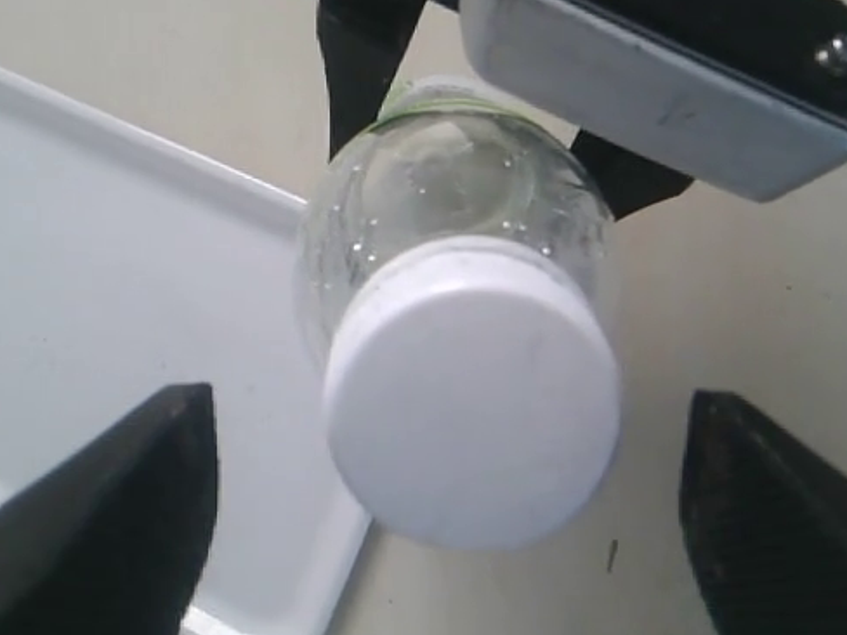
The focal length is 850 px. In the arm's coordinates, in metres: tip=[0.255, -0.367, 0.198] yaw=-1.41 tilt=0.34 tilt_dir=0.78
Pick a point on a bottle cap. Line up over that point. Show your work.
Bottle cap: pixel (474, 392)
Spot straight below the gripper: (460, 451)
Gap right in the image ≈ 0.004 m
Gap up in the image ≈ 0.011 m
Image right, in the arm's axes = (cos(yaw), sin(yaw)) = (cos(-1.41), sin(-1.41)) = (0.160, -0.987)
Image up, in the arm's axes = (-sin(yaw), cos(yaw)) = (0.987, 0.160)
Move = gap right × image right + gap up × image up = 0.004 × (0.160, -0.987) + 0.011 × (0.987, 0.160) = (0.011, -0.002) m
New position = tip + move = (0.255, -0.367) + (0.011, -0.002) = (0.266, -0.369) m
Length of the move = √(0.011² + (-0.002)²) = 0.011 m
Already lined up (within 0.02 m)? 0.011 < 0.02, so yes
